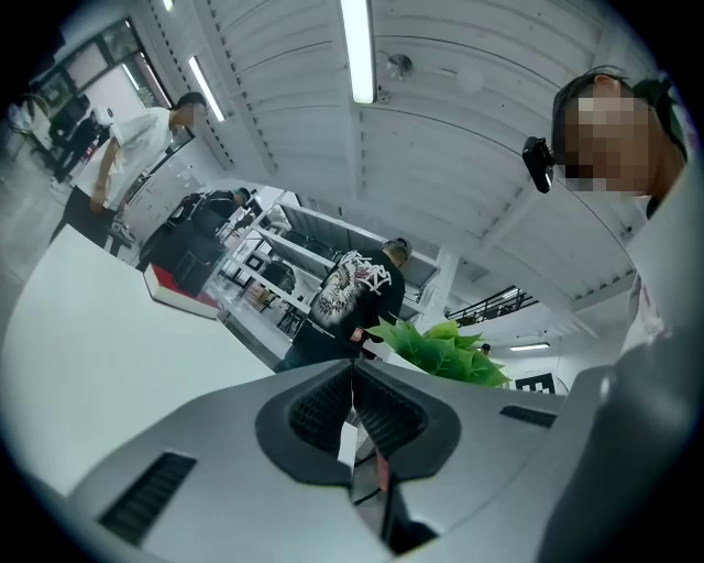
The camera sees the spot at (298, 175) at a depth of 3.04 m.
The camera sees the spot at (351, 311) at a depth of 0.89 m.
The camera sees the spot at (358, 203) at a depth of 2.96 m.
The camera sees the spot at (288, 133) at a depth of 2.21 m.
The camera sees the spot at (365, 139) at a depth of 1.88 m.
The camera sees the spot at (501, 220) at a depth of 1.77 m.
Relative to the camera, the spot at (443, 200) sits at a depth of 2.14 m.
